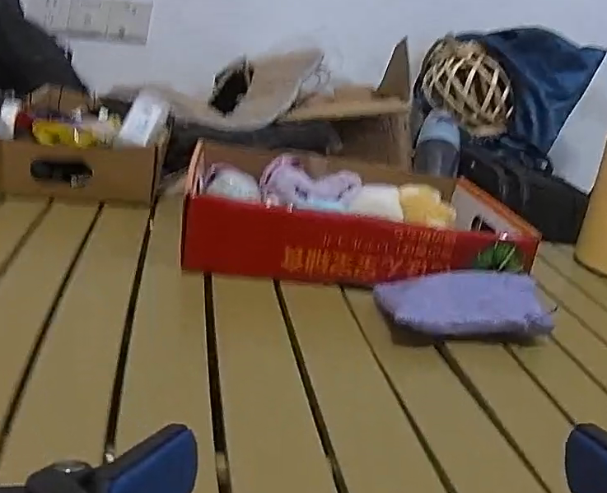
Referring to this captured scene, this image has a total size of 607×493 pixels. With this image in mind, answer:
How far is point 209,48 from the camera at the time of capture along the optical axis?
121.0cm

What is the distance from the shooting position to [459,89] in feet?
3.798

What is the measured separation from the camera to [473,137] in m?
1.171

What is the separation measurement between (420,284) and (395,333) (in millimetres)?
52

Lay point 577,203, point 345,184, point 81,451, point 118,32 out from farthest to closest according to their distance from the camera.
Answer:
point 118,32, point 577,203, point 345,184, point 81,451

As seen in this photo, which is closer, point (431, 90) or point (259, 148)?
point (259, 148)

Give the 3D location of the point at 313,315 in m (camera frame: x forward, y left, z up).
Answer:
(0.485, -0.008, -0.054)

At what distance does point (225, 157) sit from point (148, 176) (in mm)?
97

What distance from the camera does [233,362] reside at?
1.309 feet

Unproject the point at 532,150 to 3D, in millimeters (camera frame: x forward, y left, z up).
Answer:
(1152, -449, 196)

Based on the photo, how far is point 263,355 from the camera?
1.359 feet

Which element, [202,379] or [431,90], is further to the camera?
[431,90]

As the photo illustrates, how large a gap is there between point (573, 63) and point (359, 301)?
0.891 metres

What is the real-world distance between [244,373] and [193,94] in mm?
953

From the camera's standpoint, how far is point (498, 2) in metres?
1.259

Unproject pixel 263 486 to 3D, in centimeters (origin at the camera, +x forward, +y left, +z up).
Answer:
(29.2, 2.2, -11.9)

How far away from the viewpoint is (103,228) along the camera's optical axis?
598 millimetres

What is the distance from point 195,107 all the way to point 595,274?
1.932 ft

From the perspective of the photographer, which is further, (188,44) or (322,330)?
(188,44)

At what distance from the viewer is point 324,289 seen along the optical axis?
53.8cm

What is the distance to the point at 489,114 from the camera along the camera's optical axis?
1.159 metres

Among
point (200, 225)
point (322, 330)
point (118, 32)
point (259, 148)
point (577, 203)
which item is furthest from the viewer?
point (118, 32)

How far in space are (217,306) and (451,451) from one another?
21.6 centimetres
